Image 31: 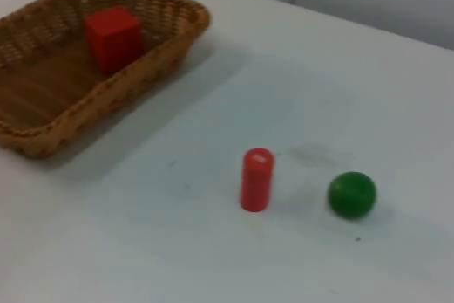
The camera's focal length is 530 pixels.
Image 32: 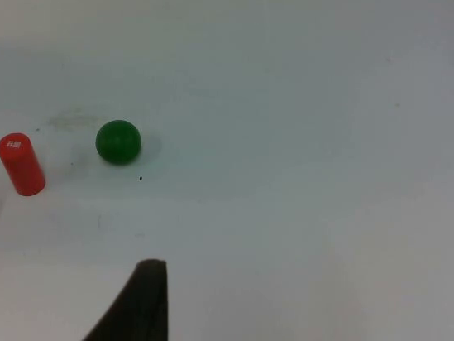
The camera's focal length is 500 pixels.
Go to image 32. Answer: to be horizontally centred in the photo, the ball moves right.
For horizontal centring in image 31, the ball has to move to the left.
